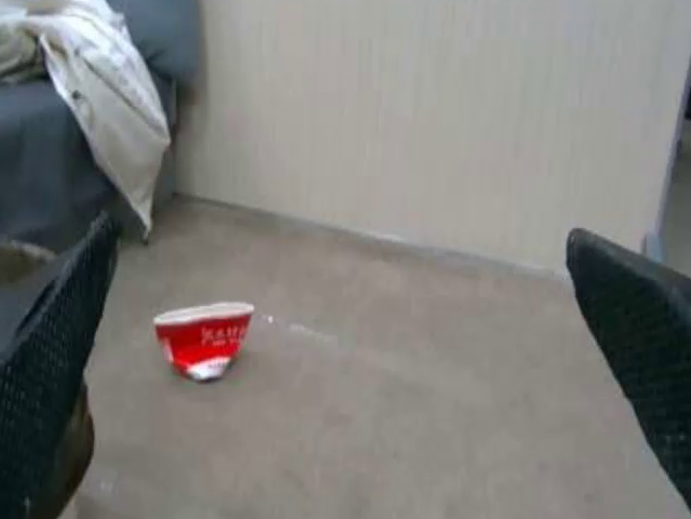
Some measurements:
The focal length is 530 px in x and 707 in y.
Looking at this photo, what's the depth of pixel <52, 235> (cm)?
95.7 cm
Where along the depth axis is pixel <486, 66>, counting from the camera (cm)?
118.8 cm
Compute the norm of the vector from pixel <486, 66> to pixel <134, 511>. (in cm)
97.0 cm
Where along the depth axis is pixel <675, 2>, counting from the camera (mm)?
1082 mm
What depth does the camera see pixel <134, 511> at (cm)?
61.2 cm
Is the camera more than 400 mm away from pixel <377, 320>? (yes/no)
yes
